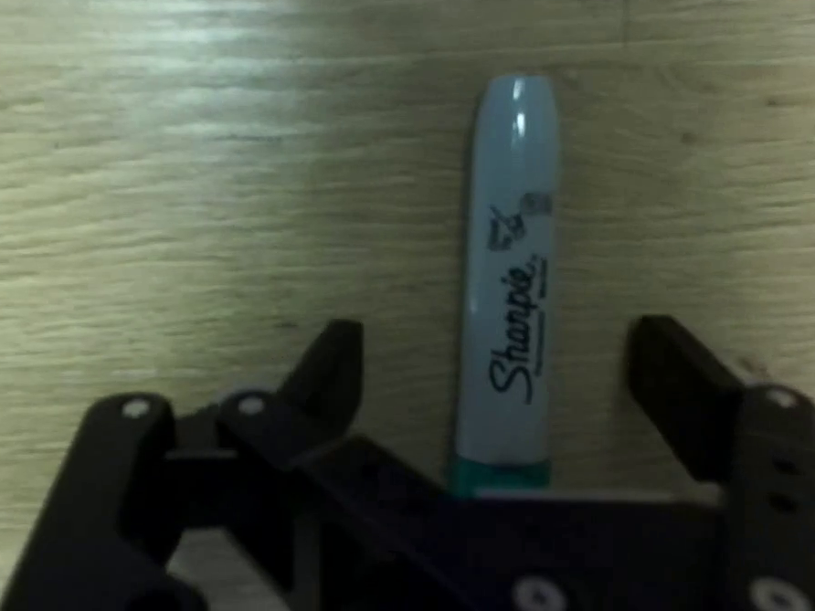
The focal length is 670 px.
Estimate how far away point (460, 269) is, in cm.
16.1
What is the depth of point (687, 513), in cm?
9.3
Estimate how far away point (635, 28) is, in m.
0.161
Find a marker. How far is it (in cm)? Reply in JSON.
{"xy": [511, 318], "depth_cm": 15.2}
